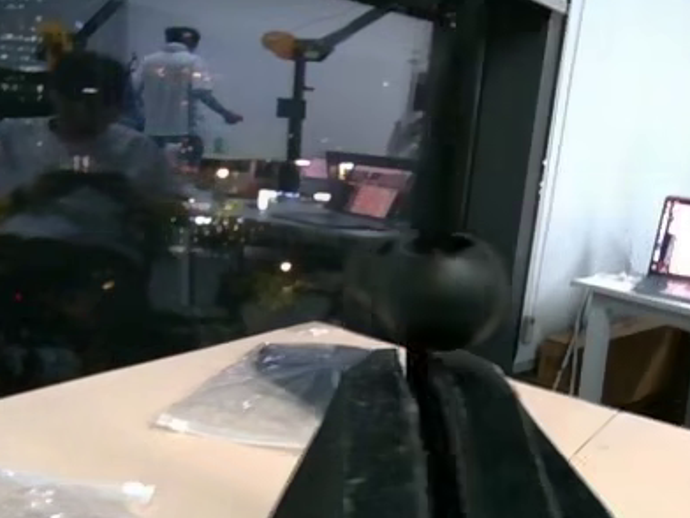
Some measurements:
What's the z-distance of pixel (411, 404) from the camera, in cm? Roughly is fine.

8 cm

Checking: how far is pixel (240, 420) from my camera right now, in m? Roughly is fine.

0.53 m

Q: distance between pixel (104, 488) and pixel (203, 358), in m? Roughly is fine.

0.26 m

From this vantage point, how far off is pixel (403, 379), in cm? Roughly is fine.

9 cm

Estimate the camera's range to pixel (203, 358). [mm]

677 mm

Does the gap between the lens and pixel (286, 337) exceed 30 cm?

yes

